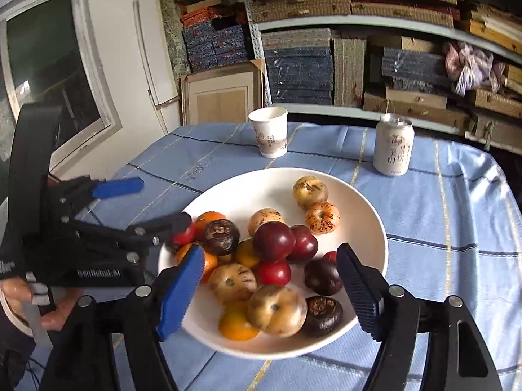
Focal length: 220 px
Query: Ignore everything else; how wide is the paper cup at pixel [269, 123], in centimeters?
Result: 5.8cm.
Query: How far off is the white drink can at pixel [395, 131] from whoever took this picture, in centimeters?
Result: 28.6cm.
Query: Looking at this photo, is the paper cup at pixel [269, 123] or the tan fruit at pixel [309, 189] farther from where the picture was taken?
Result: The paper cup.
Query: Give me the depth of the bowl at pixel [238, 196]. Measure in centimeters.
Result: 32.2cm.
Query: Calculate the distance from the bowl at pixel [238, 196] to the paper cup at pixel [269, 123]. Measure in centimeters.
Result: 14.3cm.
